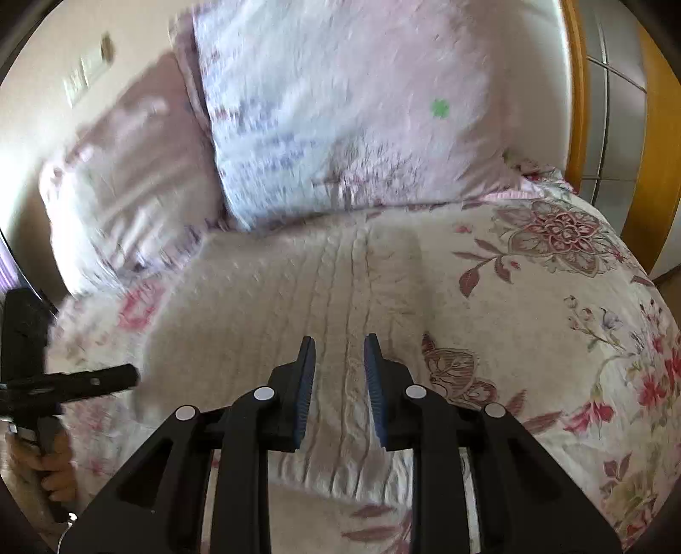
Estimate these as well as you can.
In this picture, how far from the camera is pixel x=407, y=184 (cm)? Leave out the unit.
29
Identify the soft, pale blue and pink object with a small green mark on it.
It is a pillow.
Report the depth value at pixel x=345, y=376. Use cm. Leave out the unit.
14
Can you tell how far the spot at x=553, y=319 is from the camera (cm)? Leave out the unit.
16
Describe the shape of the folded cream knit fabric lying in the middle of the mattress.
Roughly rectangular
how far pixel x=221, y=92 from pixel x=285, y=91
Use cm. Leave out the unit.
9
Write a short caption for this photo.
Gripper facing a neatly made floral bed
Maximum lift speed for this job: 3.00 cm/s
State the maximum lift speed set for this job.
The maximum lift speed is 3.00 cm/s.
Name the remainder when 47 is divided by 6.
5
